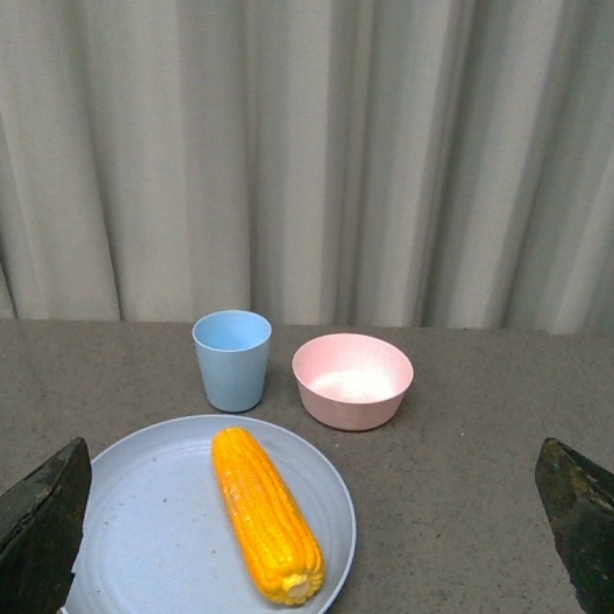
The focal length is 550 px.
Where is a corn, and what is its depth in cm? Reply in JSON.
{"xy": [279, 545], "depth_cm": 35.9}
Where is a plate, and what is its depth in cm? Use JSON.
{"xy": [161, 575], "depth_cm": 38.9}
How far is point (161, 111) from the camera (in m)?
0.564
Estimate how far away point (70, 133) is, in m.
0.566
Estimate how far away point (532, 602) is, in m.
0.372
